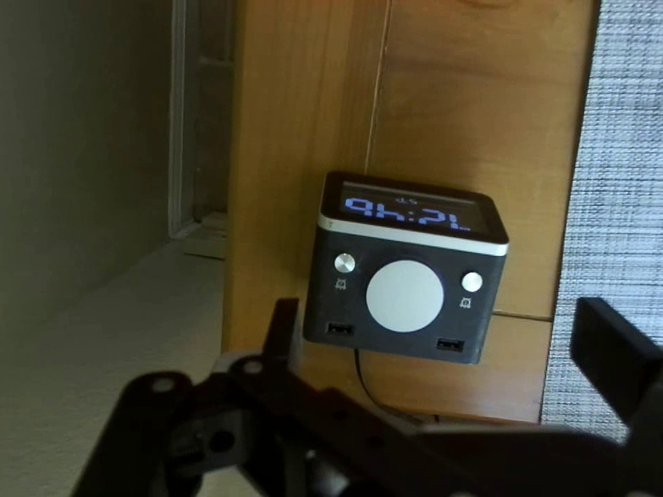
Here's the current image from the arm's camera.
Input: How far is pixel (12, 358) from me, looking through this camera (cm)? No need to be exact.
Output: 50 centimetres.
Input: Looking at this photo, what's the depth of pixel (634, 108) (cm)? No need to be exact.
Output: 29 centimetres.
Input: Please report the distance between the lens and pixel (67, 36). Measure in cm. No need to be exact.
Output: 55 centimetres.
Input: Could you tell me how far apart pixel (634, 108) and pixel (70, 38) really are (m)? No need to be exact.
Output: 0.54 metres.
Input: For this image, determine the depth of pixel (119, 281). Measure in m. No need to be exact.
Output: 0.70 metres.
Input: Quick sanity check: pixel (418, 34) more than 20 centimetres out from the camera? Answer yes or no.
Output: Yes.
